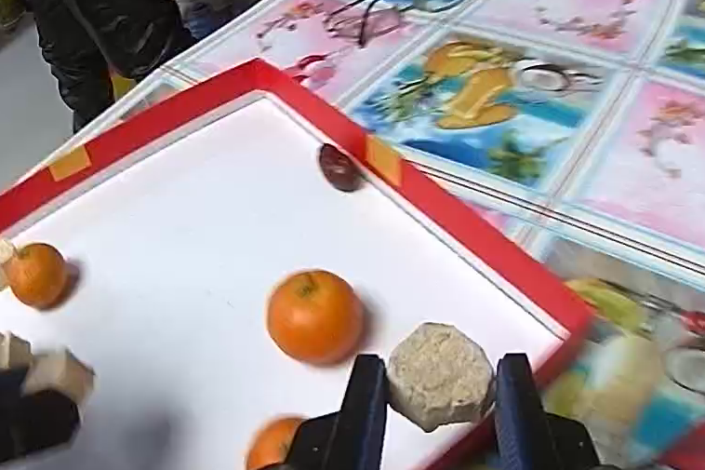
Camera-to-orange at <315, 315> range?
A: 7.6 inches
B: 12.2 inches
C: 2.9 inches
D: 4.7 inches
A
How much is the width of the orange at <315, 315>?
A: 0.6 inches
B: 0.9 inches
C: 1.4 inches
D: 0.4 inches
C
